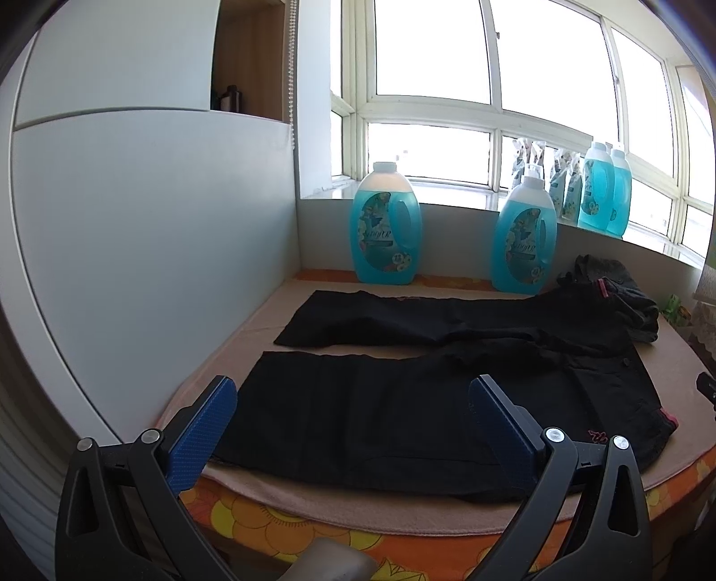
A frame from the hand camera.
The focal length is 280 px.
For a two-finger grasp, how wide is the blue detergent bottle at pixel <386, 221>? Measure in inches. 6.2 inches
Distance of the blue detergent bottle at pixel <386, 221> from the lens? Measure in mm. 557 millimeters
